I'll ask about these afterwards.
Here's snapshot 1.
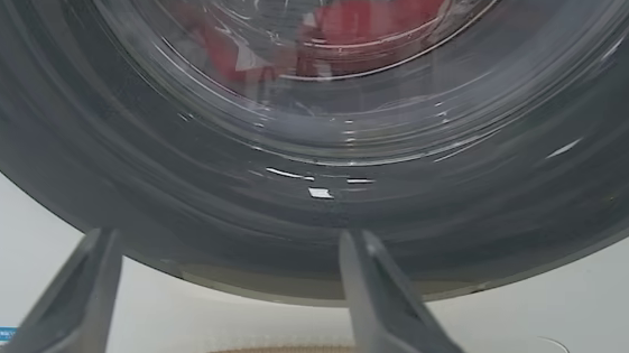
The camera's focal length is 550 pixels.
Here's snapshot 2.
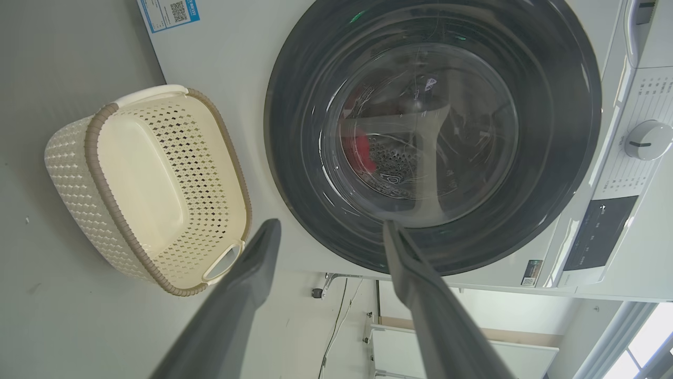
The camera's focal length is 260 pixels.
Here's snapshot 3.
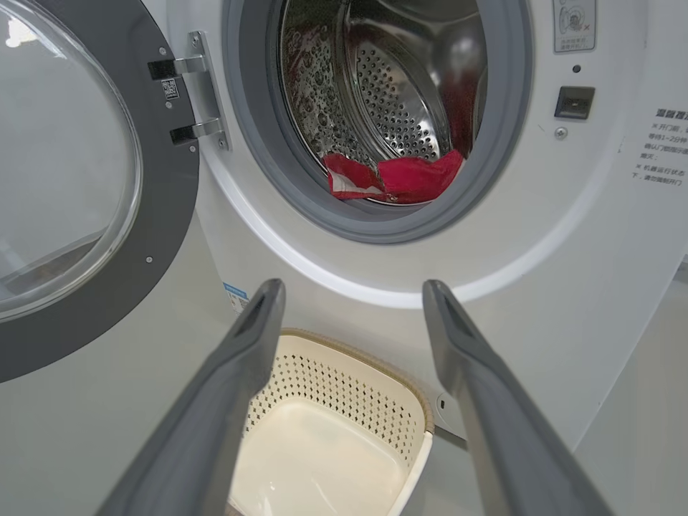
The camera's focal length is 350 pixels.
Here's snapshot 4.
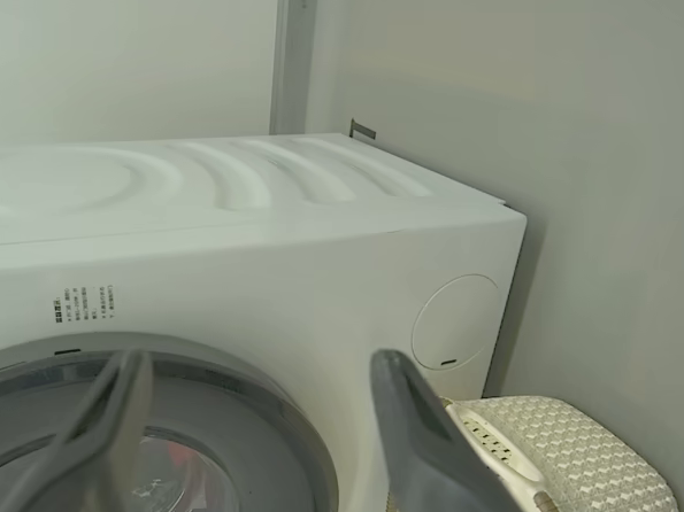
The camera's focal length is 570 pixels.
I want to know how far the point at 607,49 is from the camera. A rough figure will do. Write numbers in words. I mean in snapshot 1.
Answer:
three hundred two millimetres
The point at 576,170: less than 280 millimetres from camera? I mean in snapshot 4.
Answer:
no
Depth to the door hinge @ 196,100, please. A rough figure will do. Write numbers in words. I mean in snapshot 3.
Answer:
four hundred twenty-six millimetres
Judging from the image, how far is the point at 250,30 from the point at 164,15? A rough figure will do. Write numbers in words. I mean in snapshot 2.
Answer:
one hundred forty millimetres
